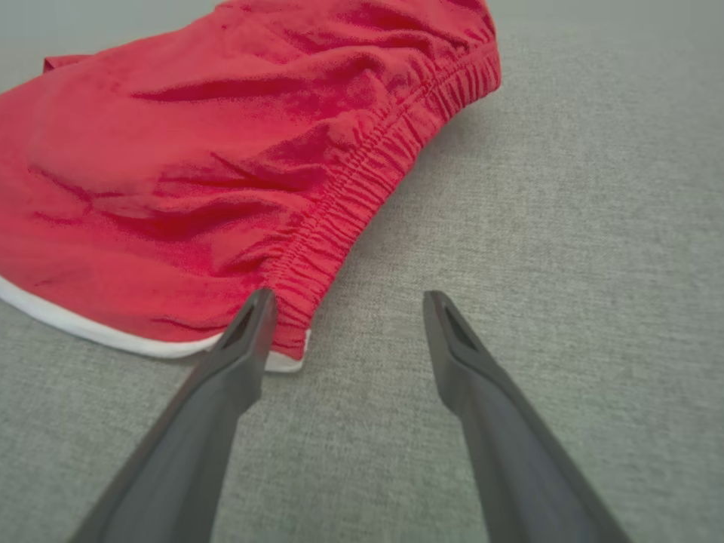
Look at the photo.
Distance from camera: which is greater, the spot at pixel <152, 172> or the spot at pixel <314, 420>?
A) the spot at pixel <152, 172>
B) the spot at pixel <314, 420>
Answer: A
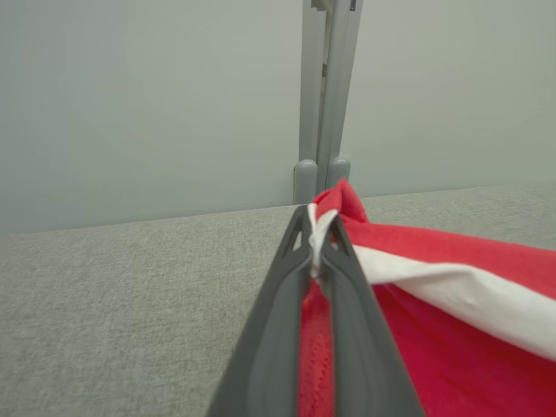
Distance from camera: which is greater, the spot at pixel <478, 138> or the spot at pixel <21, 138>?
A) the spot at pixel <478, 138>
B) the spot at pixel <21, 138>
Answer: A
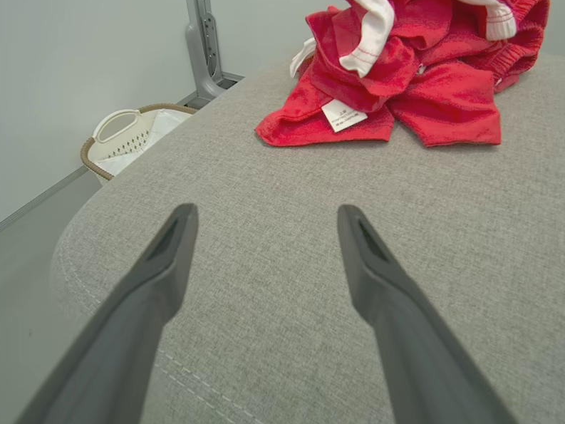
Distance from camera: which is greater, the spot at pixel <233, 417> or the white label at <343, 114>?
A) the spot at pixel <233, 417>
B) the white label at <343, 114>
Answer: B
